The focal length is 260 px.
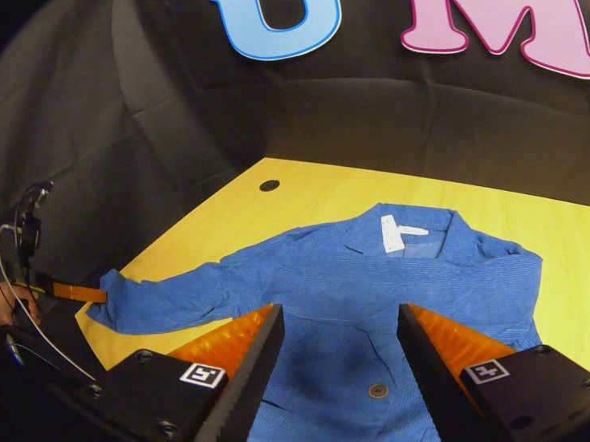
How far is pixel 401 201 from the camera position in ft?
1.605

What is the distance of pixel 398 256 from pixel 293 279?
0.174 metres

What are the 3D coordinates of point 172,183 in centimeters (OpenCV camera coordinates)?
(-43.5, -14.1, 83.0)

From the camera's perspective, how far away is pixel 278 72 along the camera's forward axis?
0.495 m

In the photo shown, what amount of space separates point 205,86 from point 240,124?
18.1 centimetres

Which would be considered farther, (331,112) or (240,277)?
(331,112)

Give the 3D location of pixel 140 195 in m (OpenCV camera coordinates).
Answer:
(-0.543, -0.089, 0.781)

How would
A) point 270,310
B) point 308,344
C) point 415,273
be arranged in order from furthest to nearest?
point 415,273 > point 308,344 > point 270,310

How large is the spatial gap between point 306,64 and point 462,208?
46.7cm

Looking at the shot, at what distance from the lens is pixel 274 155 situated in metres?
0.757

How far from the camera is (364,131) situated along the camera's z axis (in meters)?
0.520

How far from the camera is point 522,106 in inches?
10.46

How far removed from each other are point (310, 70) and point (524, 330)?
63.5cm

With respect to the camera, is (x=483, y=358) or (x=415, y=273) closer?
(x=483, y=358)

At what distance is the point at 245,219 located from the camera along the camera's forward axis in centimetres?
56.3

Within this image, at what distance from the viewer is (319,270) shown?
39.5 centimetres

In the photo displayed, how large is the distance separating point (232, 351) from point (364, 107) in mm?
526

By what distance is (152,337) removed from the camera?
1.192 ft

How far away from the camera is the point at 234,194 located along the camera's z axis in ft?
2.178

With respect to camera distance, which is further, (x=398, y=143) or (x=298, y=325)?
(x=398, y=143)

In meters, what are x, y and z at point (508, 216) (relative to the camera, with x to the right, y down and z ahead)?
(0.402, -0.003, 0.367)

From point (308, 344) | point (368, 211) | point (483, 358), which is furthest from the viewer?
point (368, 211)

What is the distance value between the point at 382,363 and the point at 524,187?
1.612 ft
